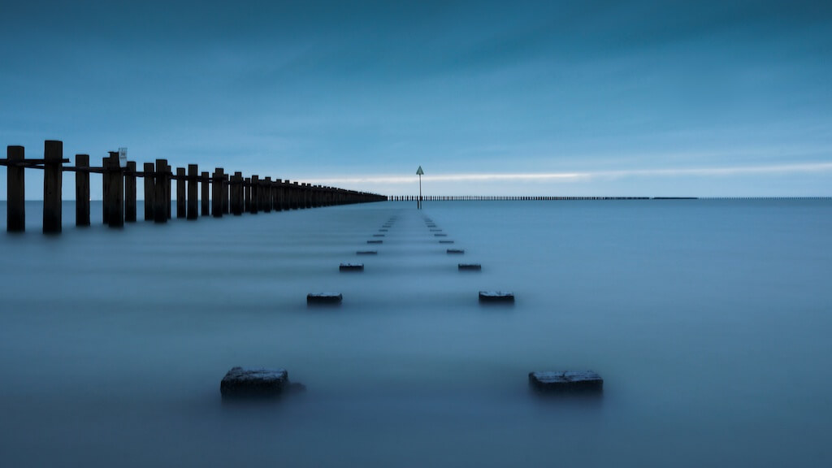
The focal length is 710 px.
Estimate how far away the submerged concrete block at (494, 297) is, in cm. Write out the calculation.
Opposite edges: (477, 296), (515, 297)
True size ≈ 27.0 cm
Size in pixels = sqrt((515 - 477)^2 + (297 - 296)^2) = 38 px
Depth = focal length * true size / size in pixels = 710 * 27.0 / 38 = 504.5 cm
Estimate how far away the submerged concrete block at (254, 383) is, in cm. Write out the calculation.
Opposite edges: (219, 382), (289, 382)
True size ≈ 26.2 cm
Size in pixels = 289 - 219 = 70 px
Depth = focal length * true size / size in pixels = 710 * 26.2 / 70 = 265.7 cm
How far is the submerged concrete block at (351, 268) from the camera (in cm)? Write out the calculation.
Opposite edges: (338, 267), (364, 267)
True size ≈ 26.3 cm
Size in pixels = 364 - 338 = 26 px
Depth = focal length * true size / size in pixels = 710 * 26.3 / 26 = 718.2 cm
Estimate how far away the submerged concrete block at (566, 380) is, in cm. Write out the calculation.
Opposite edges: (528, 382), (603, 380)
True size ≈ 28.8 cm
Size in pixels = sqrt((603 - 528)^2 + (382 - 380)^2) = 75 px
Depth = focal length * true size / size in pixels = 710 * 28.8 / 75 = 272.6 cm
